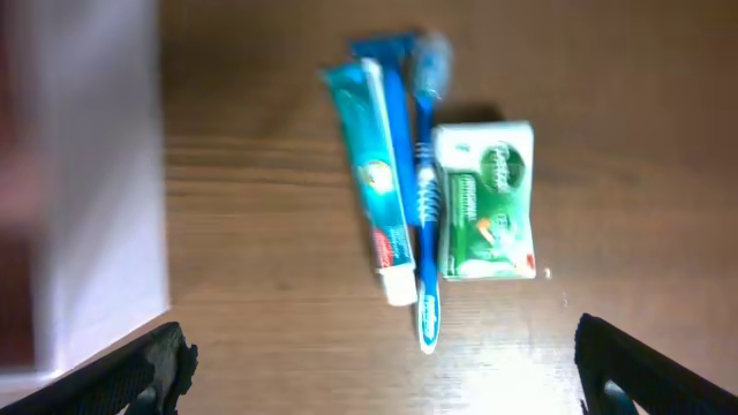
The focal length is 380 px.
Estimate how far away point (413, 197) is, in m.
0.222
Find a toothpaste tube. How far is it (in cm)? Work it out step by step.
Position in the image: (354, 78)
Edges: (350, 63), (415, 301)
Span in the image = √((415 - 350)² + (301 - 63)²) = 247 px
Physical span ≈ 14.9 cm
Distance from the camera = focal length × physical span / span in the image = 380 × 14.9 / 247 = 22.9 cm
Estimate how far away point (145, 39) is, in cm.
22.4
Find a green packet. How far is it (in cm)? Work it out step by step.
Position in the image: (482, 150)
Edges: (483, 124), (488, 277)
Span in the image = √((488 - 483)² + (277 - 124)²) = 153 px
Physical span ≈ 8.6 cm
Distance from the camera = focal length × physical span / span in the image = 380 × 8.6 / 153 = 21.4 cm
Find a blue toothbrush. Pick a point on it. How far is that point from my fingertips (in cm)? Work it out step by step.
Where the fingertips would meet: at (364, 343), depth ≈ 9.5 cm
Blue toothbrush: at (431, 74), depth ≈ 21.7 cm
Ahead = object depth - fingertip depth = 21.7 - 9.5 = 12.2 cm
Right of the fingertips ≈ 3.9 cm
Down from the fingertips ≈ -11.1 cm
Total distance = √(ahead² + right² + down²) = √(12.2² + 3.9² + (-11.1)²) = 16.9 cm
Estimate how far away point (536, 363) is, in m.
0.243
